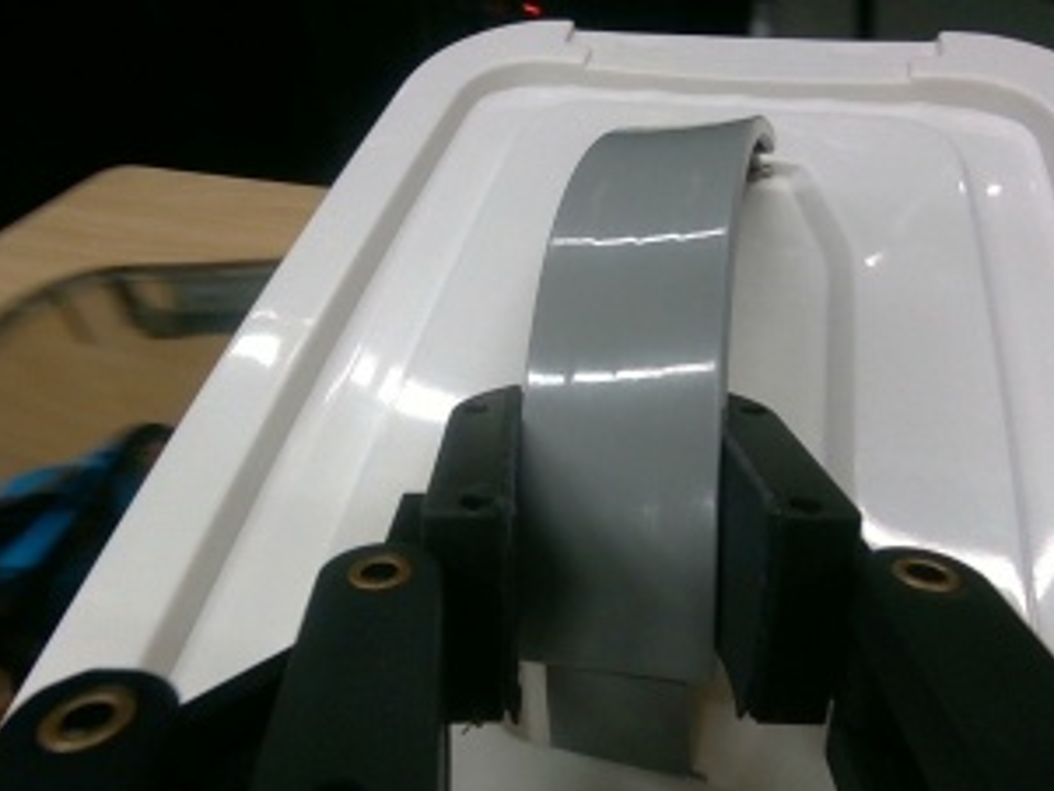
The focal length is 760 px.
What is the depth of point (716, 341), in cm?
9.3
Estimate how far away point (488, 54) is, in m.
0.230
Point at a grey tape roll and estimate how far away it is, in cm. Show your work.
Location: (600, 502)
Edge pixels: (526, 380), (721, 401)
Size in pixels = sqrt((721 - 526)^2 + (401 - 380)^2) = 196 px
Physical size ≈ 2.4 cm
Distance from the camera = focal length * physical size / size in pixels = 760 * 2.4 / 196 = 9.3 cm
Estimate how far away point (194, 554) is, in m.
0.118
